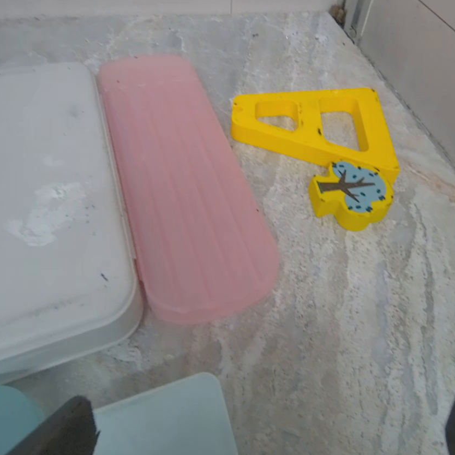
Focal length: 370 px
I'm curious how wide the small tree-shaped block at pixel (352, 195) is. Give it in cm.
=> 5.3cm, roughly.
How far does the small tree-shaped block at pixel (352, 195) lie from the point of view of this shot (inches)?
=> It's 9.7in away.
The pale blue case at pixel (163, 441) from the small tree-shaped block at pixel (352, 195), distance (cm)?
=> My estimate is 16.7cm.
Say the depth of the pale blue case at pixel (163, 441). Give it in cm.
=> It's about 15.0cm away.
